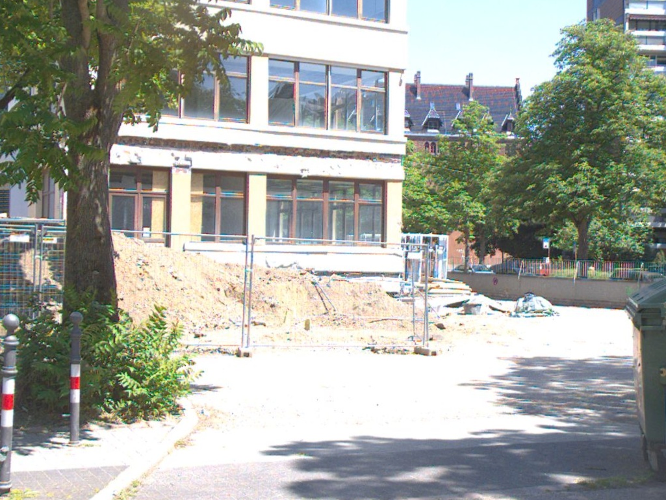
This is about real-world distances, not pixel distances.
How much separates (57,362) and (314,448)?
2.56m

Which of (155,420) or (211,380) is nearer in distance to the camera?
(155,420)

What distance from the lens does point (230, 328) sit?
75.2 ft

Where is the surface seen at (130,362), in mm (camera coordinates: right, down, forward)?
(-1912, 1017, 10048)

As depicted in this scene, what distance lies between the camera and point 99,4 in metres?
10.5

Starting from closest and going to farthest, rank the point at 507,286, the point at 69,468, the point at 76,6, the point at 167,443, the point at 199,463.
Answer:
the point at 69,468 < the point at 199,463 < the point at 167,443 < the point at 76,6 < the point at 507,286

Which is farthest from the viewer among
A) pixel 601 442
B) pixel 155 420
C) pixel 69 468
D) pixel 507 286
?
pixel 507 286

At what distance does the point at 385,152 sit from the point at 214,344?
2311 centimetres

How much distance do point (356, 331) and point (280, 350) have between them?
502 centimetres

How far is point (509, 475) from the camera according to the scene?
7407 millimetres

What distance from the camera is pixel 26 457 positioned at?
730cm

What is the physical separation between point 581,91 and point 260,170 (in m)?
17.2

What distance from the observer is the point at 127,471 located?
715 centimetres

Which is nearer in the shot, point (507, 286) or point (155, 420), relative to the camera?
point (155, 420)

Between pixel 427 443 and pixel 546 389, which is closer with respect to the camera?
pixel 427 443

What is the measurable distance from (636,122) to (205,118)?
78.3 feet

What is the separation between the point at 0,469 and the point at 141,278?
1697 centimetres

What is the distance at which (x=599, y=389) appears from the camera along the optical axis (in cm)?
1351

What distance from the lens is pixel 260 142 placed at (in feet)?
128

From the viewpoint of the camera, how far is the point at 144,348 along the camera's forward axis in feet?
32.9

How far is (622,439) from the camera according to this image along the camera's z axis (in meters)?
9.06

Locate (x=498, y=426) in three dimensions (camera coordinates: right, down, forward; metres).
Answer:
(1.57, 1.59, 9.86)

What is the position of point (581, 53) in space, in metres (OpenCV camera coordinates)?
(12.35, -9.27, 51.49)
